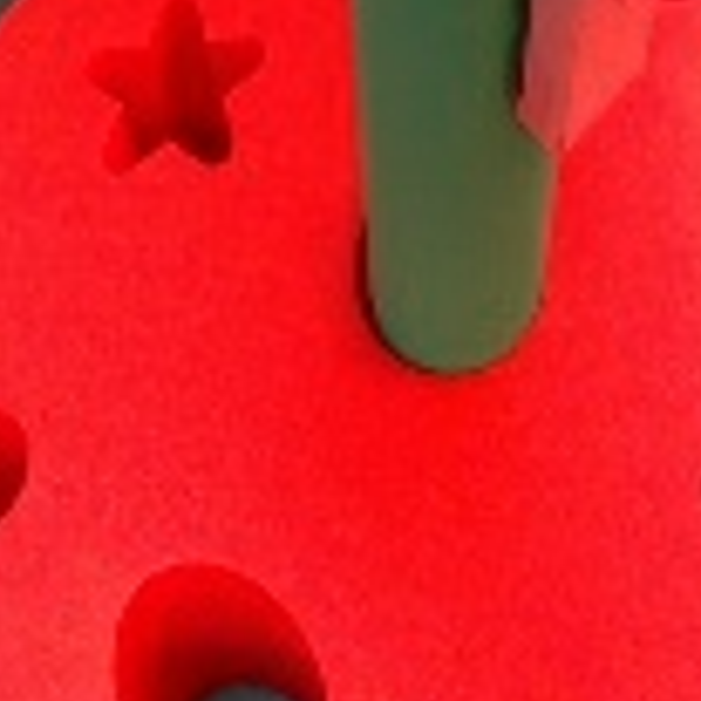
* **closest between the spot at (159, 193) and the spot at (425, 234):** the spot at (425, 234)
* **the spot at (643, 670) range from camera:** 16.8 centimeters
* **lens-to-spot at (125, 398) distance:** 19.3 centimeters
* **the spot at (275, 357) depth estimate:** 19.4 centimeters
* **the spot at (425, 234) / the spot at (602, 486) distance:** 4.7 centimeters
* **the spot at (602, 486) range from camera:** 18.0 centimeters
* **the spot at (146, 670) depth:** 19.1 centimeters
